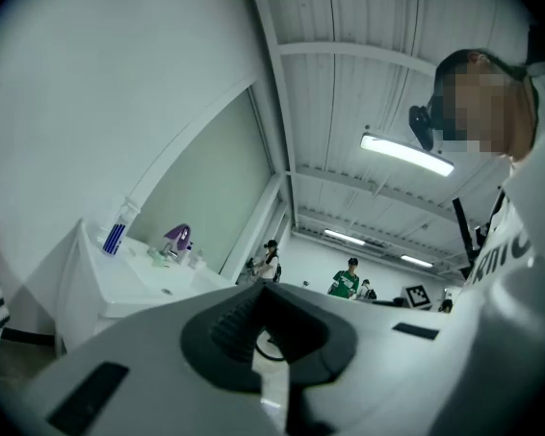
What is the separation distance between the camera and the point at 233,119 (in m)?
1.238

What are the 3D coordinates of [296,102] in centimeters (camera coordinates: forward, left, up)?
(151.8, -31.6, 144.7)

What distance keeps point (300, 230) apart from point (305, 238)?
0.296m

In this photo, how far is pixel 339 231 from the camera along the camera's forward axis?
12.860ft

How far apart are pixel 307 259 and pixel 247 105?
13.882 ft

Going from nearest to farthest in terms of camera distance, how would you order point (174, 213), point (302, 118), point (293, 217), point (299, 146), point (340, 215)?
point (174, 213) → point (302, 118) → point (299, 146) → point (340, 215) → point (293, 217)

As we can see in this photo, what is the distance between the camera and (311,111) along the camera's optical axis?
156.3cm

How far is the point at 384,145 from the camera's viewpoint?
126.6cm

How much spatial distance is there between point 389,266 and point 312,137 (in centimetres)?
459.3

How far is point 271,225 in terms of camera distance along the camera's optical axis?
328.2cm

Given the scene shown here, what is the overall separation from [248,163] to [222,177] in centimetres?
50.5

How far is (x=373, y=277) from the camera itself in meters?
3.861

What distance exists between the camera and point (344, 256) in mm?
4333

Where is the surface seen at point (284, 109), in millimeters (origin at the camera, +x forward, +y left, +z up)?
(1479, -160, 1296)

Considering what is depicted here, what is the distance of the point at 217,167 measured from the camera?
4.262 ft

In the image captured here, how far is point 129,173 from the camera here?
505 millimetres

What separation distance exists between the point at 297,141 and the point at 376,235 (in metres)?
3.212

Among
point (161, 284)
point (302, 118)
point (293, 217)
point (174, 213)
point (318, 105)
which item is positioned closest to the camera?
point (161, 284)

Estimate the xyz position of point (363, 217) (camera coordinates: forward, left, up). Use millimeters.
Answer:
(3239, -2205, 8)

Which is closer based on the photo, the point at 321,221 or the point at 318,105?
the point at 318,105

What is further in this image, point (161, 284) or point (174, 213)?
point (174, 213)

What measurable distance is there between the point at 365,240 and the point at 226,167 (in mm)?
4153

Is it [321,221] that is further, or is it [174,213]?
[321,221]
